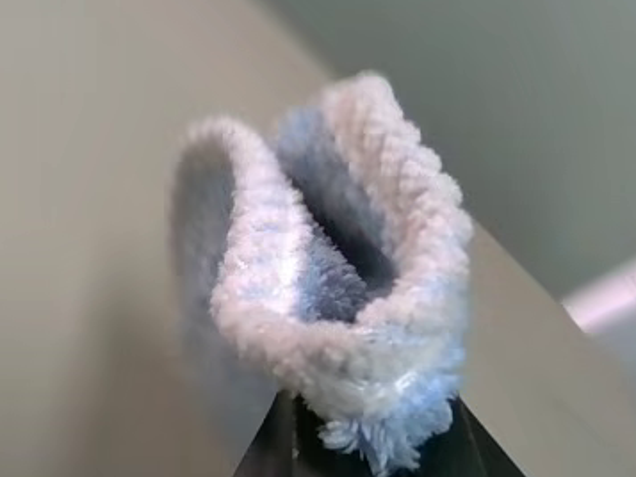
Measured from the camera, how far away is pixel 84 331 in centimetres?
19.6

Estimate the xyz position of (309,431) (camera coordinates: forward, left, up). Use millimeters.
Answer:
(67, 1, -19)

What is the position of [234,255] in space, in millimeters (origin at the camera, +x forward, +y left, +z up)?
(84, 10, -2)

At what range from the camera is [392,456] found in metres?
0.066

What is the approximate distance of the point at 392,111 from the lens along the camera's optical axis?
86 mm

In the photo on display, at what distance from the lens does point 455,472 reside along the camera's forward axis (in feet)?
0.214

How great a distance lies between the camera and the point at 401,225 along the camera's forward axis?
7.8 centimetres

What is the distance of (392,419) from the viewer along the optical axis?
0.217 feet

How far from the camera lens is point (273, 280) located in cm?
8.1

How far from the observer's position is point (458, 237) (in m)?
0.074

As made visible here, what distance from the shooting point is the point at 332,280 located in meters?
0.085
